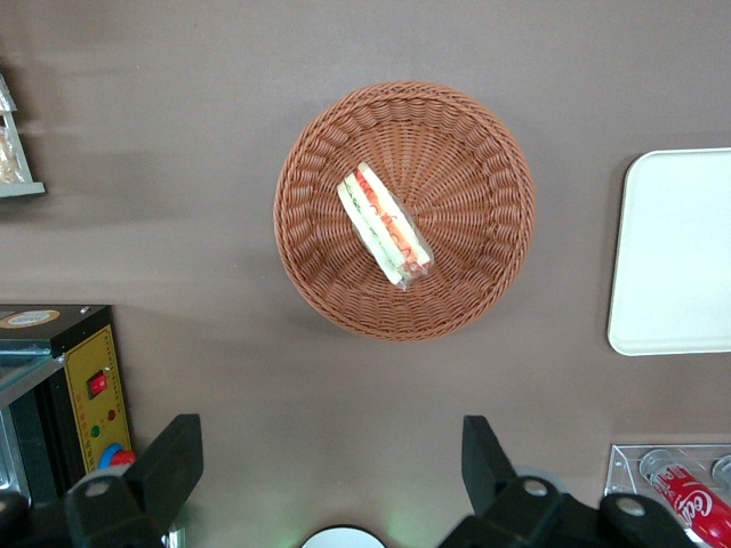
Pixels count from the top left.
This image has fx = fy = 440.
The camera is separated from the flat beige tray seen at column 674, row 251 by 0.561m.
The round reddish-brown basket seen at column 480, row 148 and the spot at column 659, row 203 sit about 0.242m from each other.
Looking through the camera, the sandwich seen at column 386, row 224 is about 0.458m away.
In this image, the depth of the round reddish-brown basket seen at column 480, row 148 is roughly 0.504m.
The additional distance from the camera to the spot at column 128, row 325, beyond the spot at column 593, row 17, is 0.103m.
